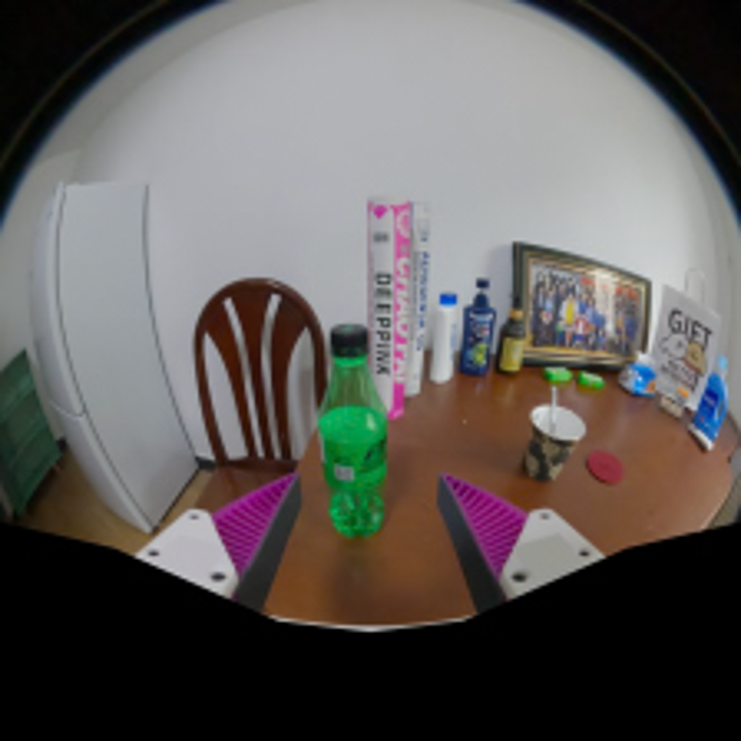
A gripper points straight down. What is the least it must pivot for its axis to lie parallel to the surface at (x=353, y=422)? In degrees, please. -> Around 29°.
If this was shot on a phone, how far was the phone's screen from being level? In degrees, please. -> Around 65°.
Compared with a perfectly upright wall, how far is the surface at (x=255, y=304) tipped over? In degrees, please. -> Around 4°.
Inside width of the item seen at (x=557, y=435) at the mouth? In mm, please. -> Around 84 mm.
